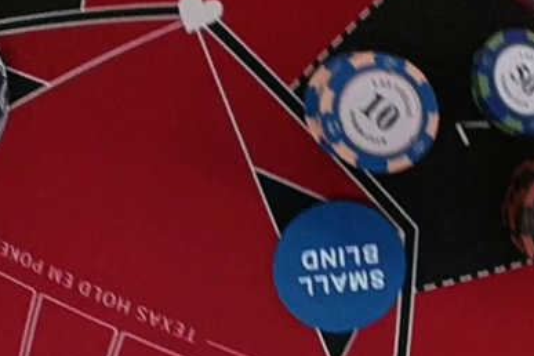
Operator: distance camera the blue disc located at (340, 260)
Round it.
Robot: 17 centimetres
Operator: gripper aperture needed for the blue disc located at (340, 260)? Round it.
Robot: 5 centimetres
